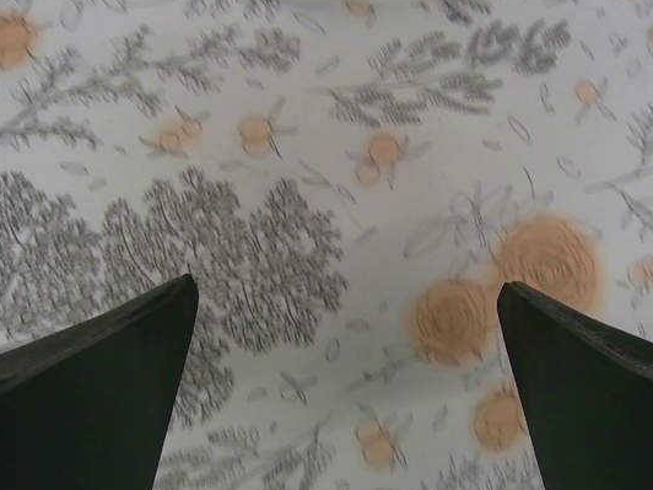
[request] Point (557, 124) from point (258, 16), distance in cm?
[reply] 12.5 centimetres
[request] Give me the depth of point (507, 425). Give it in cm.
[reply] 17.1 centimetres
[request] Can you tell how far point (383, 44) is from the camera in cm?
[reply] 18.5 centimetres
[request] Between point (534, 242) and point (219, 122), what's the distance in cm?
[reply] 12.6 centimetres
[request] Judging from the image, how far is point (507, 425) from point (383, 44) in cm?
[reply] 15.0 centimetres
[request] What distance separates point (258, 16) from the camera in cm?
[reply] 18.2 centimetres
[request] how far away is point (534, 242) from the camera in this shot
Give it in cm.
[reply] 18.0 centimetres
